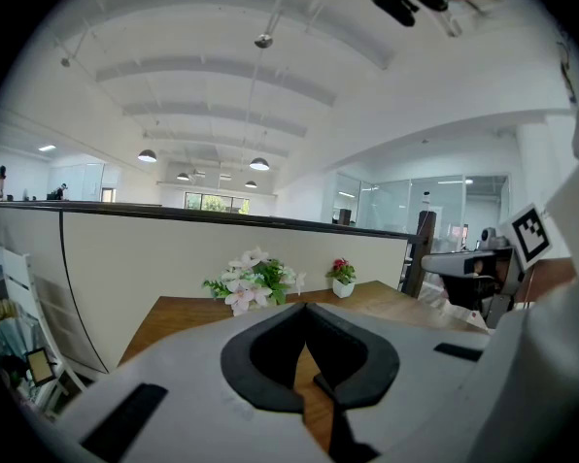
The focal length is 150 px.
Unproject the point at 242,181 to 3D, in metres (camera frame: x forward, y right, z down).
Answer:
(5.516, -1.873, -1.983)

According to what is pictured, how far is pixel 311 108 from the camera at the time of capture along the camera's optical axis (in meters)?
2.808

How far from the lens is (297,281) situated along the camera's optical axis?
15.54 inches

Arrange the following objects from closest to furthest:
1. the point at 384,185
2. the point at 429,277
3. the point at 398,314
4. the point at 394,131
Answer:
1. the point at 398,314
2. the point at 394,131
3. the point at 429,277
4. the point at 384,185

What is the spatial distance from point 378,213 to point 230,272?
447.6 centimetres

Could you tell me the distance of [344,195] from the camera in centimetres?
375.4

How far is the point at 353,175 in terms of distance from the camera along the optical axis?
3614 millimetres

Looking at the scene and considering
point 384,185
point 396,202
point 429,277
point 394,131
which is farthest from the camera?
point 384,185

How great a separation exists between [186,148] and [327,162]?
16.029 ft

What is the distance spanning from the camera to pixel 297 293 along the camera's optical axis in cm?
55.4

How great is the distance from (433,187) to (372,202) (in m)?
1.790

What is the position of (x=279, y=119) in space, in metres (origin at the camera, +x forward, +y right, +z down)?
(3.322, -0.317, -2.951)

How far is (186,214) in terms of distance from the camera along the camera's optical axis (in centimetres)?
41.7

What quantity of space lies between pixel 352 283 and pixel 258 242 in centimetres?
38.9

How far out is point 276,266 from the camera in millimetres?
391

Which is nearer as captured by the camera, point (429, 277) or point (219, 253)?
point (219, 253)

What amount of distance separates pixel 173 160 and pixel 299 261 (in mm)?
6493

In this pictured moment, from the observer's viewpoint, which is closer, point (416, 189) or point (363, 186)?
point (416, 189)

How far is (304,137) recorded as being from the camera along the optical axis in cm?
390.2

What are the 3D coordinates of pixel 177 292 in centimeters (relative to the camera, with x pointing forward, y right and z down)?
(40.6, -37.3, 20.1)

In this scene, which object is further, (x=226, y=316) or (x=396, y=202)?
(x=396, y=202)

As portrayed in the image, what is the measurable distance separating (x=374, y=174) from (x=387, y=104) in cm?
258.1

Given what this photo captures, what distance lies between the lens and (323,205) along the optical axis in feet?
11.460
